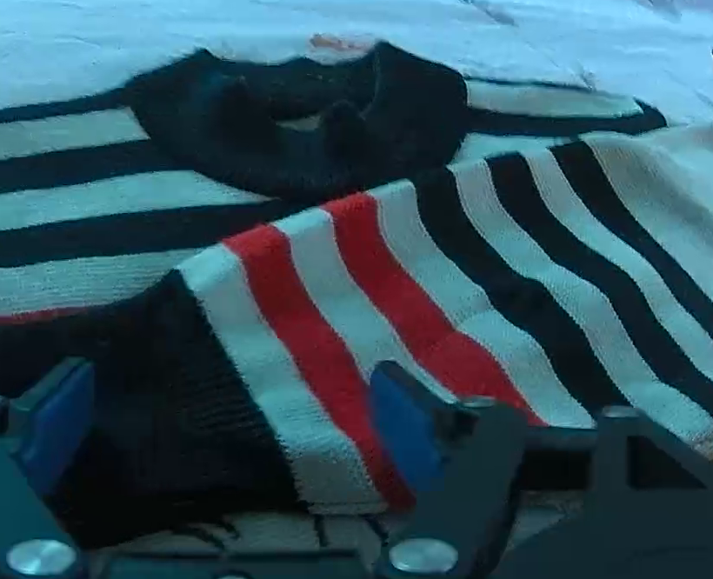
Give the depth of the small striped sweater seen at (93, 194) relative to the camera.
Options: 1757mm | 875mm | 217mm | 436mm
217mm
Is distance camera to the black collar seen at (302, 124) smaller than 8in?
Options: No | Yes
No
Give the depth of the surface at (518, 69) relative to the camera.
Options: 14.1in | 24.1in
14.1in
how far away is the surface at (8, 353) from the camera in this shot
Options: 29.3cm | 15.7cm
15.7cm
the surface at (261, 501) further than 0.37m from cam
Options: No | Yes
No
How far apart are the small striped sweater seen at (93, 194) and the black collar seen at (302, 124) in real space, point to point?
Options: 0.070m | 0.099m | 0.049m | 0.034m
0.099m
